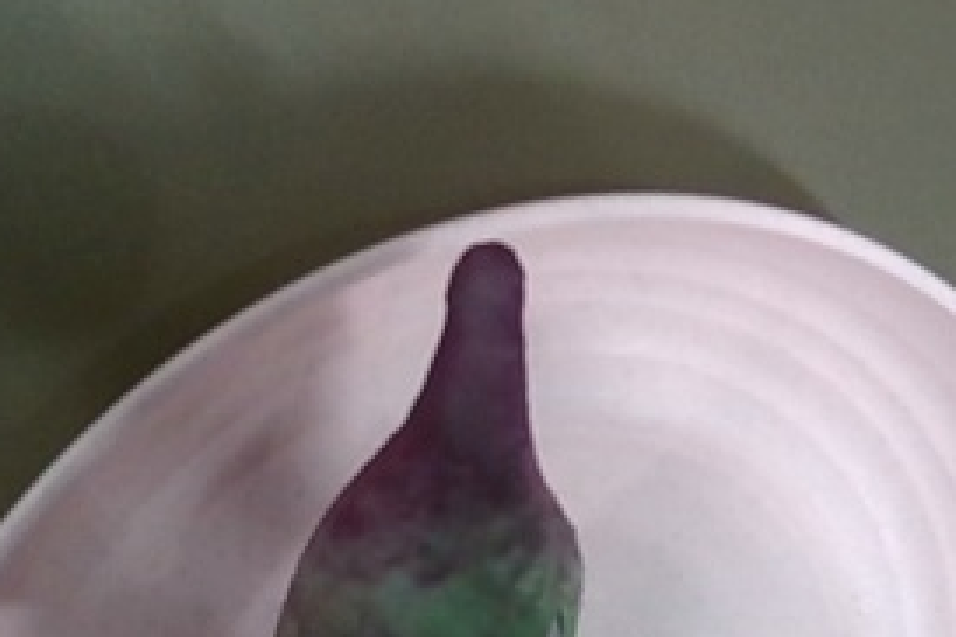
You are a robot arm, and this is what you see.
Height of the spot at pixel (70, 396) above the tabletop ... 0 cm.
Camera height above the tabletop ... 18 cm.
